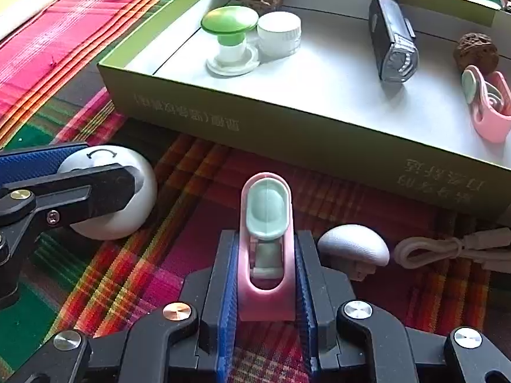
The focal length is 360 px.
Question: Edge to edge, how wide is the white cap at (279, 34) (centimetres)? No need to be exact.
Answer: 3 centimetres

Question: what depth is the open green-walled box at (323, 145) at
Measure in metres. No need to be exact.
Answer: 0.14 metres

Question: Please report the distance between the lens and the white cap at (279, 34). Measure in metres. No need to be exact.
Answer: 0.21 metres

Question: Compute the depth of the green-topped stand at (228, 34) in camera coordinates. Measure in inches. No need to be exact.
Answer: 7 inches

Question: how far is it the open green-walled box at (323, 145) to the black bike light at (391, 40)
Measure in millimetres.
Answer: 81 millimetres

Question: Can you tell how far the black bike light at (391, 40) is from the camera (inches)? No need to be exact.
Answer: 7 inches

